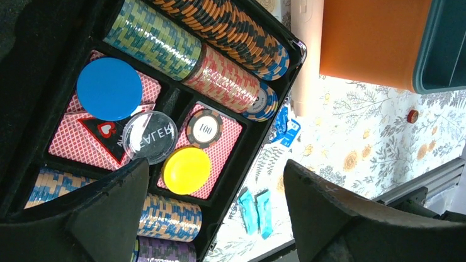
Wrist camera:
With sorted(objs, key=lambda o: -o.x), would the blue disc appear before or after a detection at the image's centre column?
After.

Moving sideways, through which edge could the blue disc leave the frame only after the longer trip: right or left?
Right.

If pixels are streamed from the bottom row upward, does the blue disc arrive before the chip near <204, 130>?
No.

